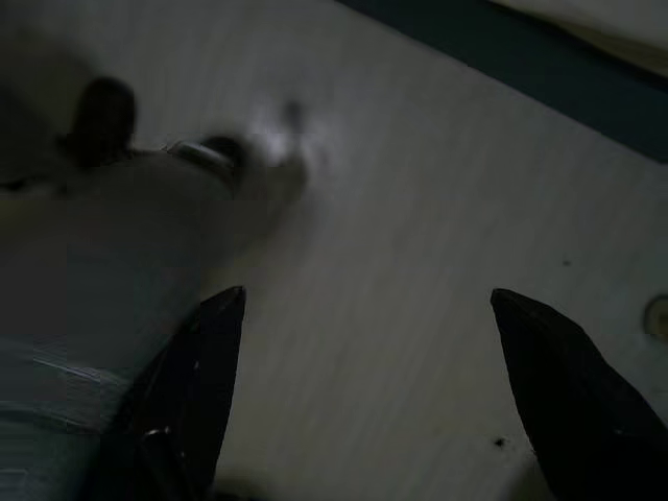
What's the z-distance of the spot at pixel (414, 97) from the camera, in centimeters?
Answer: About 61.4 cm.
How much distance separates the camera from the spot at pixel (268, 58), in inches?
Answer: Somewhere near 22.5 in.
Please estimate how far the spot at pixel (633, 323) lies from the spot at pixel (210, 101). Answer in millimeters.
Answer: Around 796 mm, point to point.
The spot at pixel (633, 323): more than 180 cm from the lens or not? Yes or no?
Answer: No
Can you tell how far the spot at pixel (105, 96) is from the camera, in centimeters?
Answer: Roughly 55.1 cm from the viewpoint.
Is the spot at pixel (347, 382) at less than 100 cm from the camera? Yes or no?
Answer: Yes
